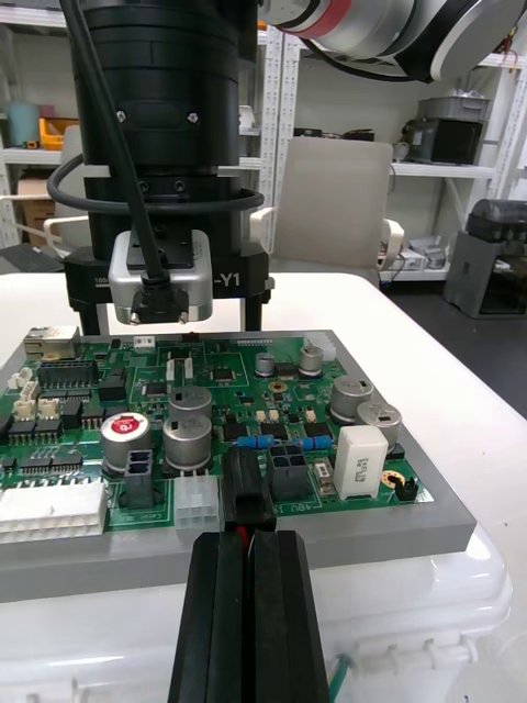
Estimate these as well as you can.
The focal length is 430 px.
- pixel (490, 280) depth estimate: 8.7 ft
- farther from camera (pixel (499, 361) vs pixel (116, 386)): pixel (499, 361)
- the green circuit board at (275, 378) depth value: 0.7 ft
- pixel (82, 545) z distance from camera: 0.4 ft
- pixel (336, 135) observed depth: 8.9 ft
